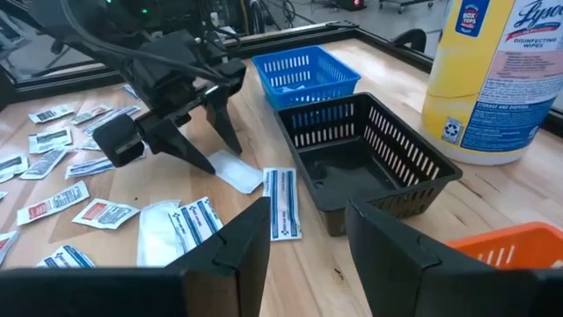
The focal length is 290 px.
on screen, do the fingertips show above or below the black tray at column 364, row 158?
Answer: below
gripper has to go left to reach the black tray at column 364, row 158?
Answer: no
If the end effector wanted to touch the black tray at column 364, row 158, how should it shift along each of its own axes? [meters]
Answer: 0.079 m right, 0.052 m down, 0.199 m forward
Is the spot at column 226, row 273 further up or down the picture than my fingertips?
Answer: down
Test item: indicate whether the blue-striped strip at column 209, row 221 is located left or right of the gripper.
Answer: left
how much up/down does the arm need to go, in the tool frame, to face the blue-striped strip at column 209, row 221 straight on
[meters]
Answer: 0.088 m down
